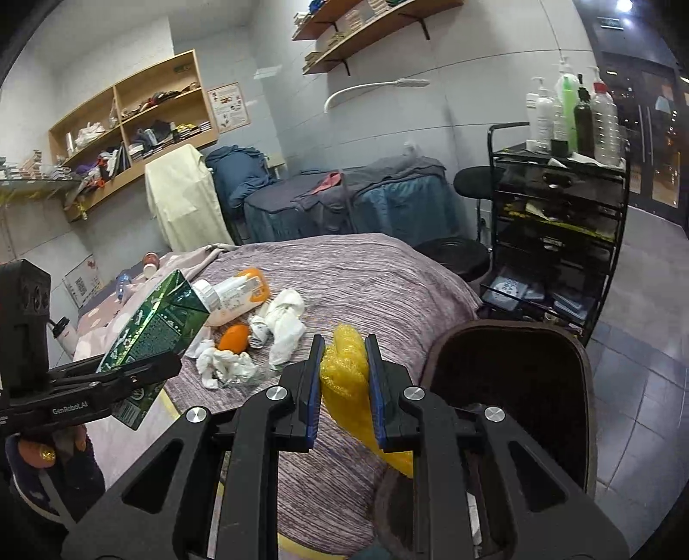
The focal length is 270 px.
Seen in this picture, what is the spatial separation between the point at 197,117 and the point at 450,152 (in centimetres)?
190.5

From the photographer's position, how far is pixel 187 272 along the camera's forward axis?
720 millimetres

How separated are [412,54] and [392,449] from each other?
1468 millimetres

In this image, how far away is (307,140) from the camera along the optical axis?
2.229m

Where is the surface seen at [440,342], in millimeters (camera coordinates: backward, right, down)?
(-309, 118, 80)

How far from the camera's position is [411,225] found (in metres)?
1.015

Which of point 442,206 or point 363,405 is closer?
point 363,405

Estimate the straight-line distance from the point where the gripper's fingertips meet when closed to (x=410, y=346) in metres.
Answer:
0.170

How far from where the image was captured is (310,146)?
2239 mm

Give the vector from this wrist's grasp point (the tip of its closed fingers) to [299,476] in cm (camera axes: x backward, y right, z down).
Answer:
(-3.3, -3.8, 11.8)

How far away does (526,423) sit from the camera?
32.6cm

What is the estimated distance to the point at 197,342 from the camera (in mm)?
343

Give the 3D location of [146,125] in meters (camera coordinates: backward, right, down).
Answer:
(-1.389, -1.594, -1.223)

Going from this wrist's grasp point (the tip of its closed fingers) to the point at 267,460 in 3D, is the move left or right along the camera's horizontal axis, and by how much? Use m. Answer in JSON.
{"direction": "left", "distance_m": 0.020}

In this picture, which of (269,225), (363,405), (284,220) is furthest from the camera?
(269,225)

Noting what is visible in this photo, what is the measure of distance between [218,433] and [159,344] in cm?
12.3

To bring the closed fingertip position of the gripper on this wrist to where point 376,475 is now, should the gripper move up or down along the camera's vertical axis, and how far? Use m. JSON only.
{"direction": "down", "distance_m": 0.145}

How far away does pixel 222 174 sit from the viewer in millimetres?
2227

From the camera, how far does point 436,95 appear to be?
0.982 meters

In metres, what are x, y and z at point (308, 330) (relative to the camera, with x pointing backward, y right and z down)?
(-0.337, -0.049, 0.067)

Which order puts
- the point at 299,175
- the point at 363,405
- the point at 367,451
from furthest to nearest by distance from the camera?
the point at 299,175, the point at 367,451, the point at 363,405

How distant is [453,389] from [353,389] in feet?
1.068

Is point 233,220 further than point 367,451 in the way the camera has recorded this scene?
Yes

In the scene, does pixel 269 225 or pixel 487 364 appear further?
pixel 269 225

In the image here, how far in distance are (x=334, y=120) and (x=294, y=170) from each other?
1188 millimetres

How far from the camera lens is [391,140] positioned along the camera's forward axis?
1396mm

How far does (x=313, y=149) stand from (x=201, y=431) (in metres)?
2.495
